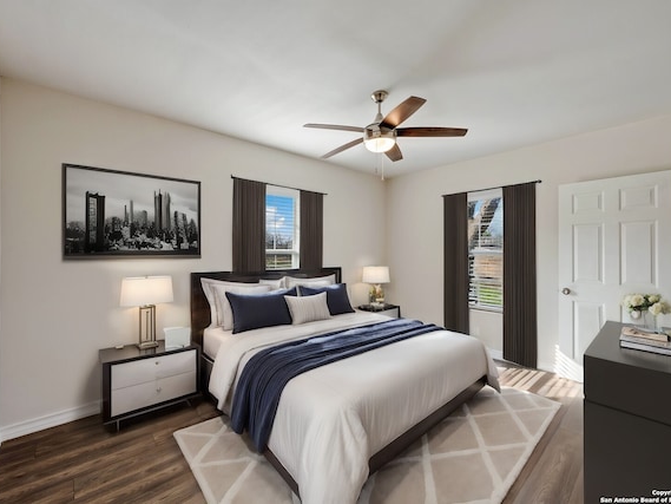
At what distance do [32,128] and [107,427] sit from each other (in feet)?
8.08

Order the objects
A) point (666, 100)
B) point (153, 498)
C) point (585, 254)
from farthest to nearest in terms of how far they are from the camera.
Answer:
point (585, 254)
point (666, 100)
point (153, 498)

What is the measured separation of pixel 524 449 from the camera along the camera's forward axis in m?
2.28

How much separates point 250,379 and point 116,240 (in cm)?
182

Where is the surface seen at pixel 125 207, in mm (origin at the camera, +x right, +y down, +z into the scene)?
(-1957, -416, 2841)

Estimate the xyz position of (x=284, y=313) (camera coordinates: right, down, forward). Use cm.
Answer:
(-53, 63, 323)

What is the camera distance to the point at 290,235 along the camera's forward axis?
4.26 meters

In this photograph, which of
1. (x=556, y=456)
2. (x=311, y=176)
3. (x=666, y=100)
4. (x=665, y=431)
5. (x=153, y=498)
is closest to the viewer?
(x=665, y=431)

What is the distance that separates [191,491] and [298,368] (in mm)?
916

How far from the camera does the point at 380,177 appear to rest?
546cm

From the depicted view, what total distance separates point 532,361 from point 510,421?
160cm

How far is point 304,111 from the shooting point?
2.95 m

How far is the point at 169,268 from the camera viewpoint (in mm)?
3103

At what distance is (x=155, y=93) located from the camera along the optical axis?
2595 mm

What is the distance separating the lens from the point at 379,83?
2482 millimetres

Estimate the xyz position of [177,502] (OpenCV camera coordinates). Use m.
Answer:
(-0.90, 1.41, 1.74)

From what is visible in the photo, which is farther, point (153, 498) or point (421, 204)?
point (421, 204)

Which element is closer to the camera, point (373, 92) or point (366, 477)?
point (366, 477)

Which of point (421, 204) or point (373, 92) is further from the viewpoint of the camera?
point (421, 204)

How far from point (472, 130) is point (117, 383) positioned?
160 inches

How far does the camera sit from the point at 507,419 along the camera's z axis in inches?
106

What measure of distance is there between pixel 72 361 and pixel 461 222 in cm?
470

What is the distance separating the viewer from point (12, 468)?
1.97 metres
